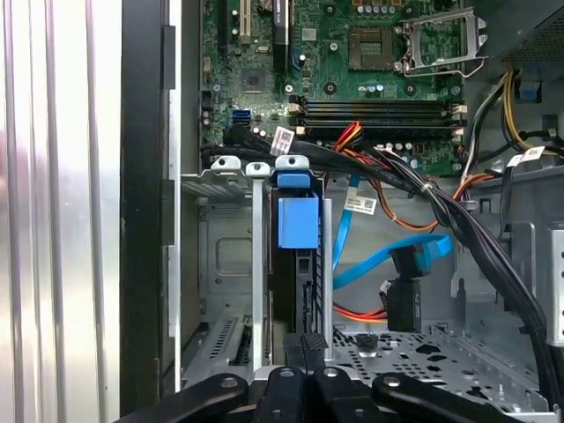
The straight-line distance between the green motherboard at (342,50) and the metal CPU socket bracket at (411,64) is 6.6 centimetres.
